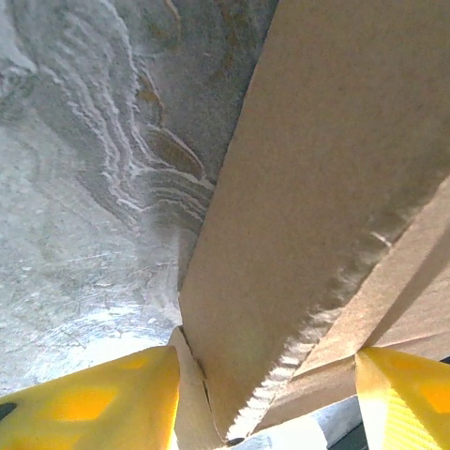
- you're the gripper. is the cardboard located at column 372, row 96 less than 40 mm from your fingertips?
= No
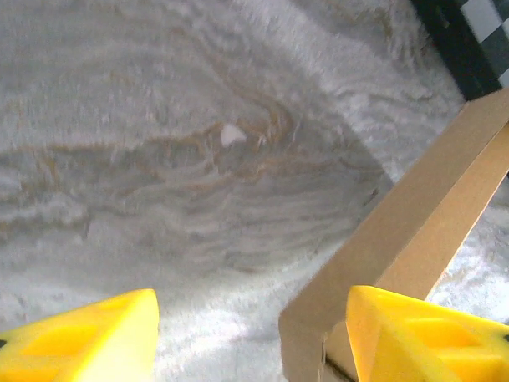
- you're the gripper. is the box located at column 463, row 14 less than 200 mm from your fingertips?
= No
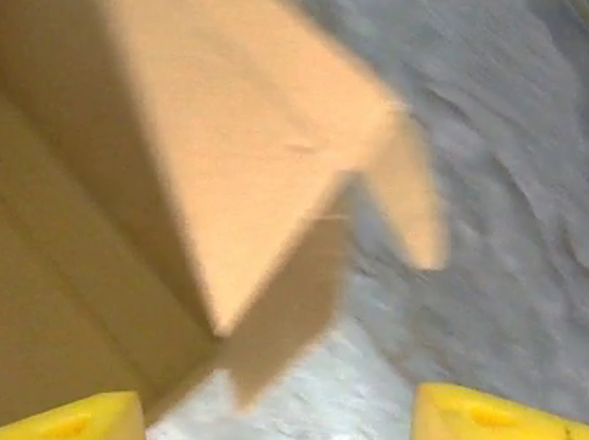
- you're the gripper. is the cardboard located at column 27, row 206 less than 200 mm from your fingertips?
= No
